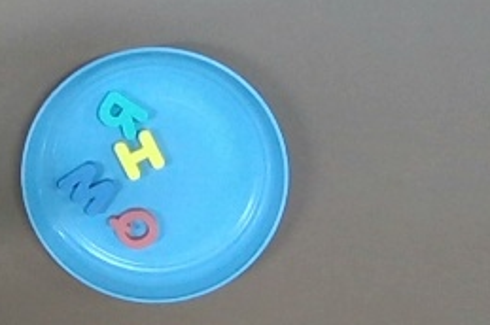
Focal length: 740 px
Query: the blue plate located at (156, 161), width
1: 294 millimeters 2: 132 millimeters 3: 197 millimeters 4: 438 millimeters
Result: 3: 197 millimeters
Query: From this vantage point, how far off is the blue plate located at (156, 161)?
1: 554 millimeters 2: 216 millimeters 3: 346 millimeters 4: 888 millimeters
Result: 1: 554 millimeters
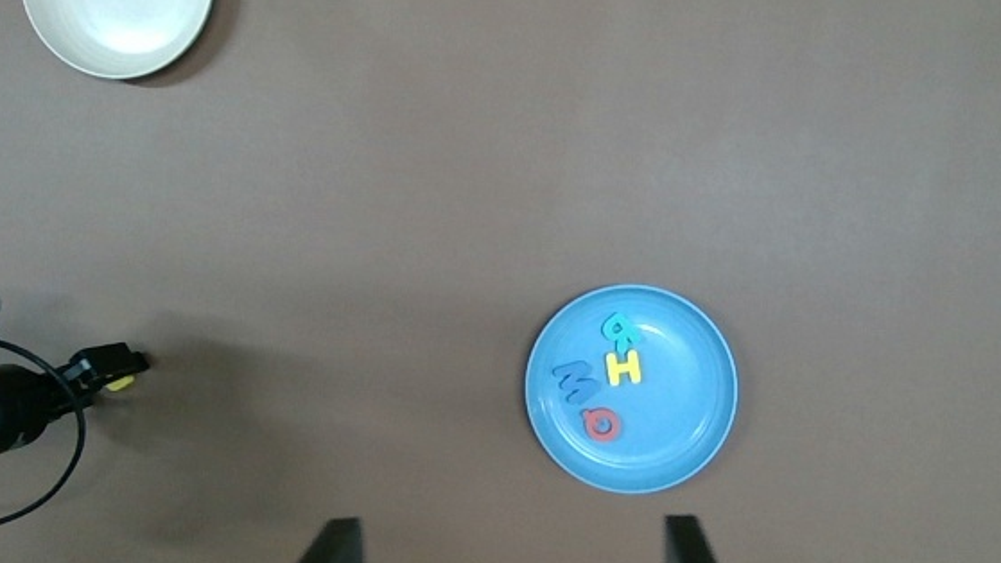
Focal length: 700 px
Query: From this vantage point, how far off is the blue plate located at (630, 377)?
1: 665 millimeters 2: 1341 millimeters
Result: 1: 665 millimeters
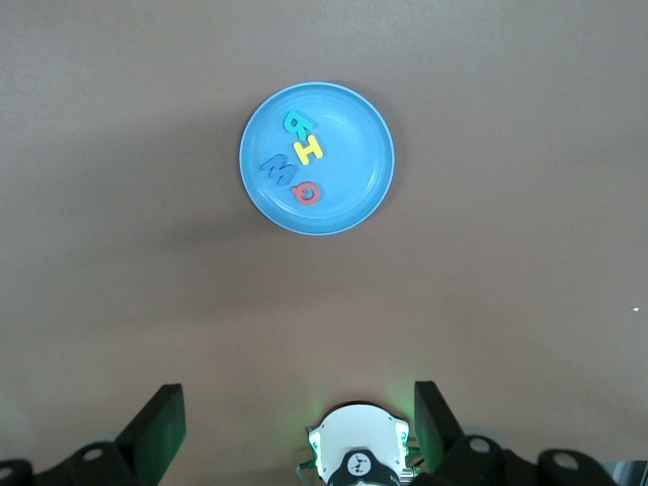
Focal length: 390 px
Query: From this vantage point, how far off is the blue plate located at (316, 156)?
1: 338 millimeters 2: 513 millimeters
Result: 2: 513 millimeters
